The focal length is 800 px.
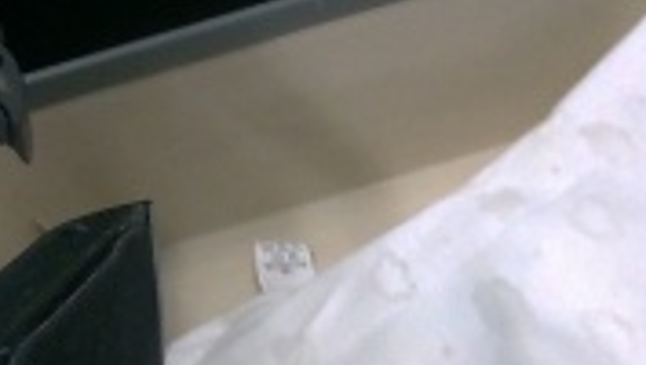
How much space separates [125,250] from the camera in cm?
8.1

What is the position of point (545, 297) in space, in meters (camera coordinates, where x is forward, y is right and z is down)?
(0.223, 0.064, 0.033)

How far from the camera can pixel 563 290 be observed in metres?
0.222

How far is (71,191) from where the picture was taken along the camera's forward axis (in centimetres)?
28.9

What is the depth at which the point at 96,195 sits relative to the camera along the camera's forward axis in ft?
0.961

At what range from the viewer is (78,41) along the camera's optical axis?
1.053 m

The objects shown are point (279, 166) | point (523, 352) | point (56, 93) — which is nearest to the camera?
point (523, 352)

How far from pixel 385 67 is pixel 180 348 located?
0.396 feet

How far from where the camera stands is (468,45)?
0.924 ft

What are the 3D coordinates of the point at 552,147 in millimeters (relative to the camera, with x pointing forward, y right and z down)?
(256, 76, -11)

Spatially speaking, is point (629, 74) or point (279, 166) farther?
point (279, 166)

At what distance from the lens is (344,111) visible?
28.9 cm

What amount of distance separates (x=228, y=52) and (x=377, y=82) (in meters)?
0.054

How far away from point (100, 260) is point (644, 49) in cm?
23.0

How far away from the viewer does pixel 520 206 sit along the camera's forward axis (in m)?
0.247

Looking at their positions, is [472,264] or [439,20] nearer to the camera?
[472,264]

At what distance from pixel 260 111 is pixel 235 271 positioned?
62 mm

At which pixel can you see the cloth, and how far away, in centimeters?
[505, 352], 21.7 centimeters
